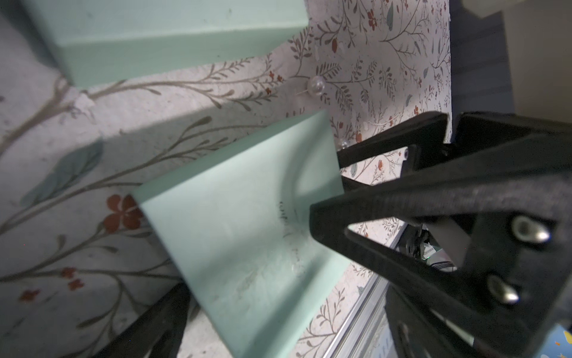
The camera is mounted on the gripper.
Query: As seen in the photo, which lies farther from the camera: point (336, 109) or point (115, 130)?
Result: Point (336, 109).
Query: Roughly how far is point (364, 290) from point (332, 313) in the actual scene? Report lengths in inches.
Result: About 2.4 inches.
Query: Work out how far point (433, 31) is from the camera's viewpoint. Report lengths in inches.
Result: About 13.8 inches.
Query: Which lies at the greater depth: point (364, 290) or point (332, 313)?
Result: Point (364, 290).
